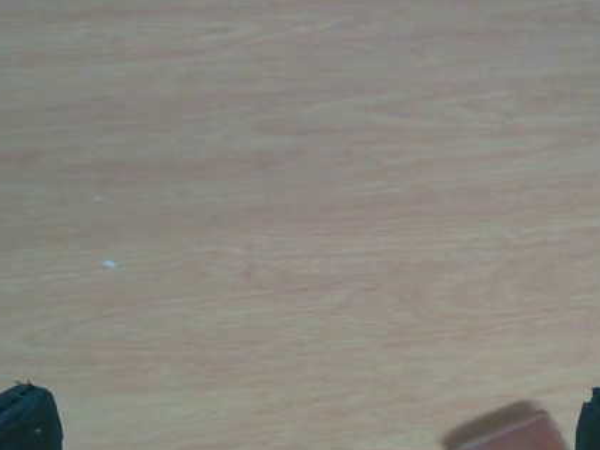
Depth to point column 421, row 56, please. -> 54.4 centimeters
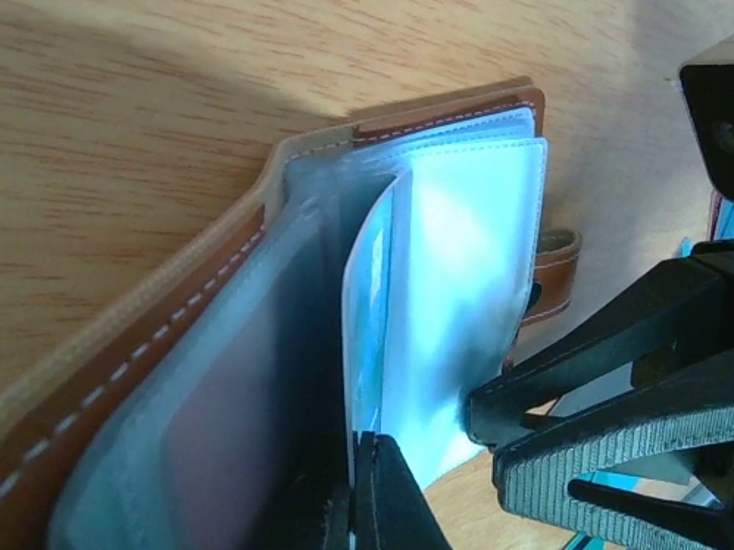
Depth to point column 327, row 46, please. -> 9.6 centimeters
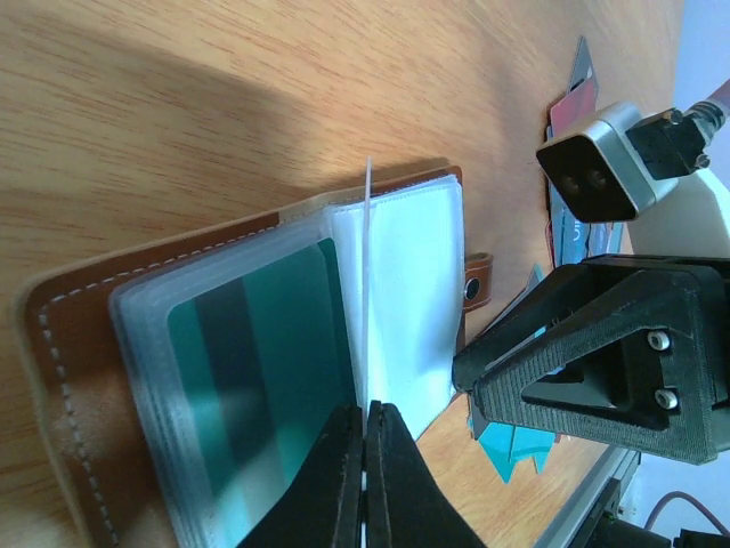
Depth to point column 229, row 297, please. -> 9.5 centimeters
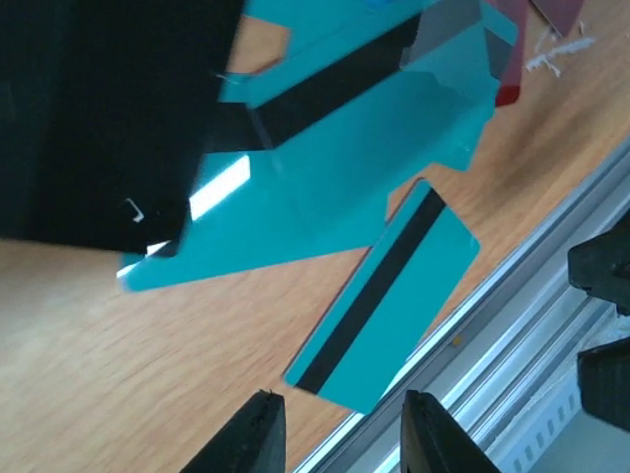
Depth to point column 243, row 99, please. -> 12.3 centimeters
